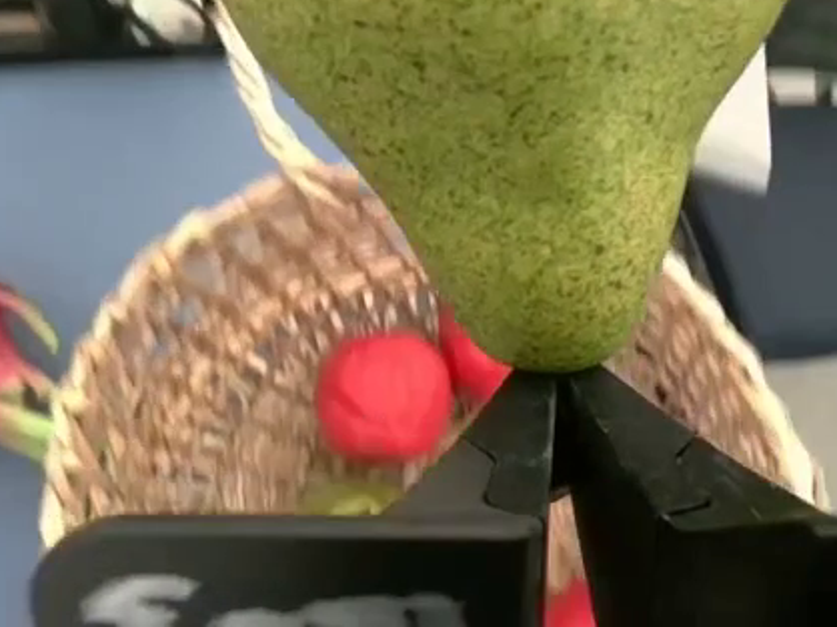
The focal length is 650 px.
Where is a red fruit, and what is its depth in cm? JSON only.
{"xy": [387, 397], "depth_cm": 34.2}
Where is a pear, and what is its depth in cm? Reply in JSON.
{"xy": [511, 45], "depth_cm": 6.5}
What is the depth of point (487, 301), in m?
0.09
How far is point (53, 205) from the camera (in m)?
0.44
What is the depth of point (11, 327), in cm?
39.6
